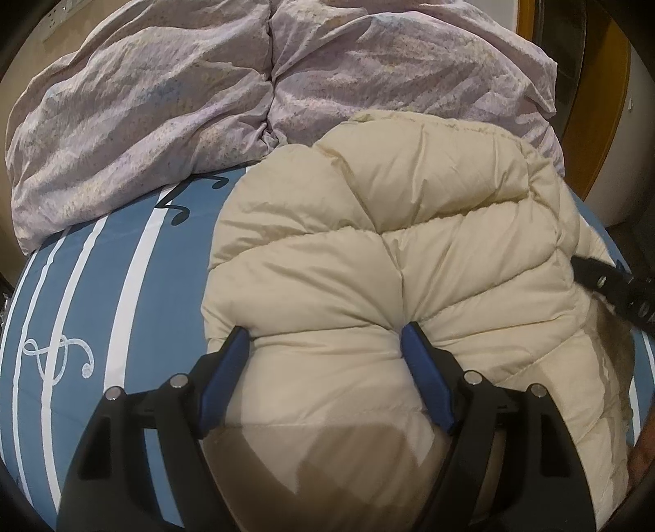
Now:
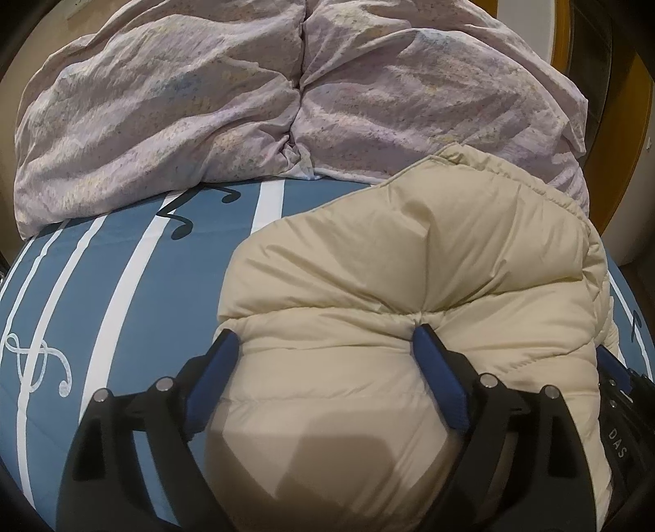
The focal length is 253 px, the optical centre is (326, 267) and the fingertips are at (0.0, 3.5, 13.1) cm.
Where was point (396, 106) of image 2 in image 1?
[359, 86]
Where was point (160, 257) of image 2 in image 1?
[163, 244]
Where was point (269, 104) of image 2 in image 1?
[245, 98]
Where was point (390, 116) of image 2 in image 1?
[355, 95]
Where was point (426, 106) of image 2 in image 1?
[387, 83]
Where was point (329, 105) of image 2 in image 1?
[299, 92]
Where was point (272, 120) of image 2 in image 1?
[250, 111]
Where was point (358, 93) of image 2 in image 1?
[324, 79]
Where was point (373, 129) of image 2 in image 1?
[341, 109]
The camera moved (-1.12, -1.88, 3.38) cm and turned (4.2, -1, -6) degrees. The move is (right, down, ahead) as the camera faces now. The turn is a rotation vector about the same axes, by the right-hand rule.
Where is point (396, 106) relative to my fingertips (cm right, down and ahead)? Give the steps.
In image 1: (359, 86)
Lens distortion: too large to triangulate
Depth by eye ≈ 23.5 cm
Right of the camera ≈ 8.0 cm
Down from the camera ≈ -18.2 cm
From the fingertips = (right, down, depth) − fingertips = (8.0, -18.2, 23.5) − (0.0, 3.5, 13.1) = (8.0, -21.7, 10.4) cm
Between the fingers? no
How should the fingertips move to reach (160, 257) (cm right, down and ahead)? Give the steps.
In image 1: (163, 244)
Lens distortion: too large to triangulate
Depth by eye ≈ 20.3 cm
Right of the camera ≈ -15.8 cm
Down from the camera ≈ -0.9 cm
From the fingertips = (right, down, depth) − fingertips = (-15.8, -0.9, 20.3) − (0.0, 3.5, 13.1) = (-15.8, -4.4, 7.2) cm
Between the fingers? no
